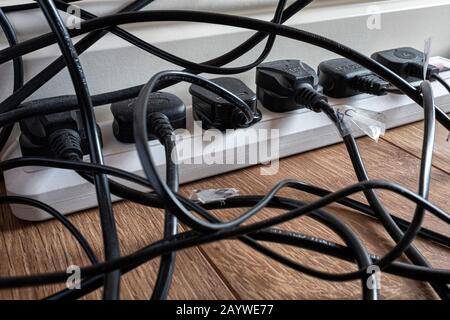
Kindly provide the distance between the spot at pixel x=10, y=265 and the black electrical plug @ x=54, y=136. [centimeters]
About 8.5 centimetres
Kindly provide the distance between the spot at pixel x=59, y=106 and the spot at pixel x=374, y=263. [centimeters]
About 21.4 centimetres
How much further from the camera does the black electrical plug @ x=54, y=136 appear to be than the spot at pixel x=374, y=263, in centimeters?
About 6.5 centimetres
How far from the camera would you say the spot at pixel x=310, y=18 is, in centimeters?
About 57.9 centimetres
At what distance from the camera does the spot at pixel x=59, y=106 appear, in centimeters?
About 44.8 centimetres
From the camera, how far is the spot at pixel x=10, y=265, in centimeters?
About 41.2 centimetres
